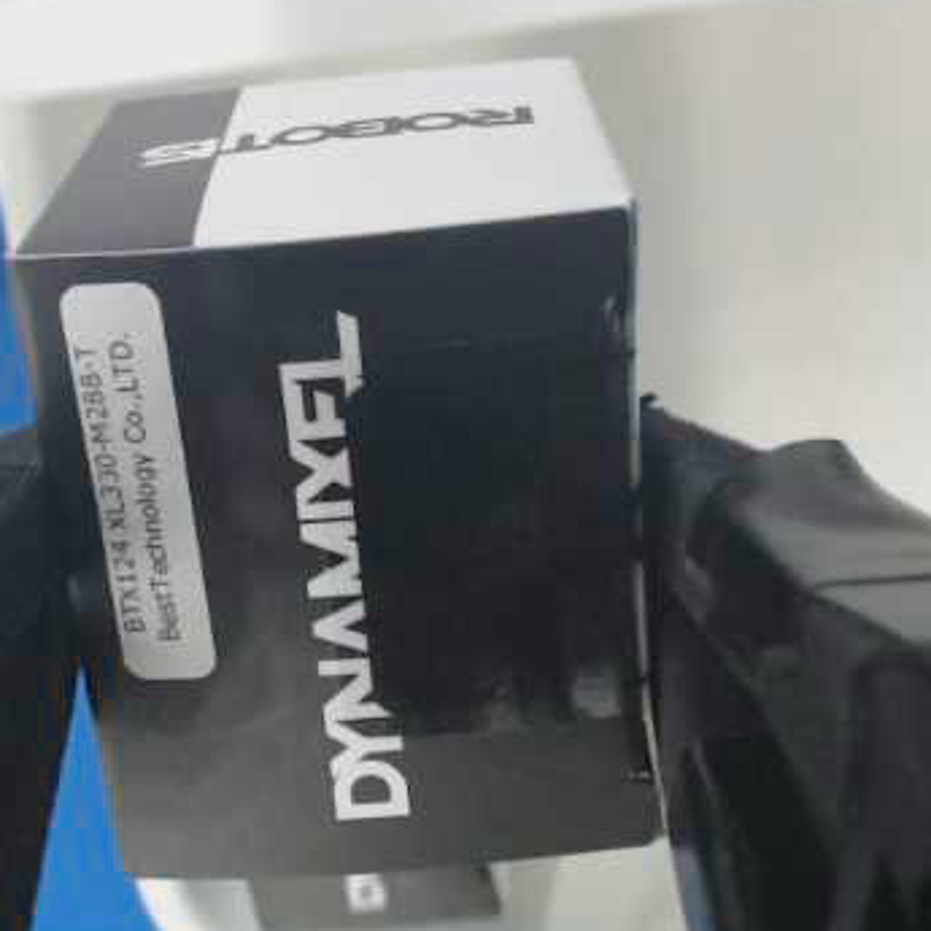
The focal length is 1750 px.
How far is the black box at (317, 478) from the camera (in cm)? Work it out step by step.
True size ≈ 3.9 cm
Endpoints: (61, 503), (634, 449)
Size in pixels = sqrt((634 - 61)^2 + (503 - 449)^2) = 576 px
Distance from the camera = focal length * true size / size in pixels = 1750 * 3.9 / 576 = 11.8 cm
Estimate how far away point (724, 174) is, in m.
0.33
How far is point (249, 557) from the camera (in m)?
0.12
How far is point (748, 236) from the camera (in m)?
0.33
